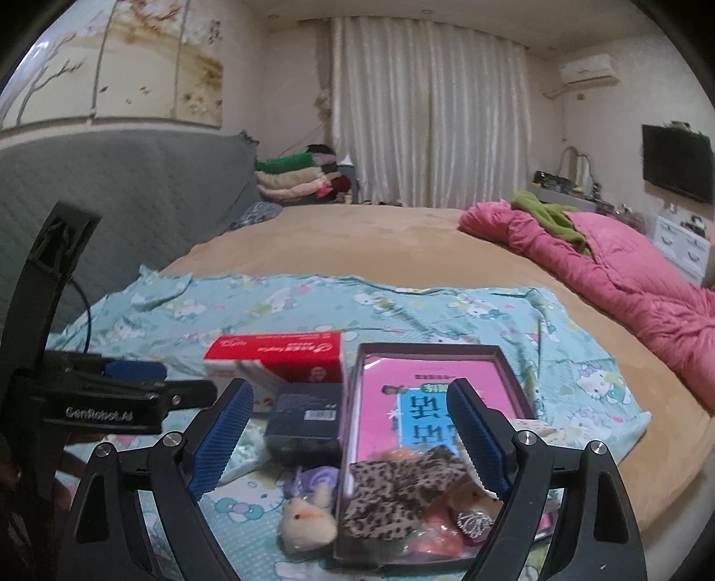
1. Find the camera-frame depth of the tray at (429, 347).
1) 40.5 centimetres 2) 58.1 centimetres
1
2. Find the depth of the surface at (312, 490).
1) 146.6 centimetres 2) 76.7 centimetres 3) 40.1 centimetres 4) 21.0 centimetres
4
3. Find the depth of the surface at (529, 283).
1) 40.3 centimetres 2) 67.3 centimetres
2
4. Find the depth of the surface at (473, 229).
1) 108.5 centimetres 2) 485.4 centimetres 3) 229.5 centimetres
1
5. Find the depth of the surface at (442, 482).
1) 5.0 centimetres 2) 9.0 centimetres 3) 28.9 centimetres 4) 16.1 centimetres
4
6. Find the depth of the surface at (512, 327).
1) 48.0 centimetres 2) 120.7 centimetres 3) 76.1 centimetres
1
